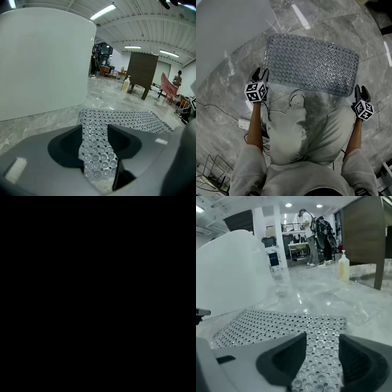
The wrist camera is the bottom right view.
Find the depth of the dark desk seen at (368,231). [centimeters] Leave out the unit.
36.6

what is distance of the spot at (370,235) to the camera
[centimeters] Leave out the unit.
36.3

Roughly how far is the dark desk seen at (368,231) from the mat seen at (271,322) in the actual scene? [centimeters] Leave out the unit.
85.8

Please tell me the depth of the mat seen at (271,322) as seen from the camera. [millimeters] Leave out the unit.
448

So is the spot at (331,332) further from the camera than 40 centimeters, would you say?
no

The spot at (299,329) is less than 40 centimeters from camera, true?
yes

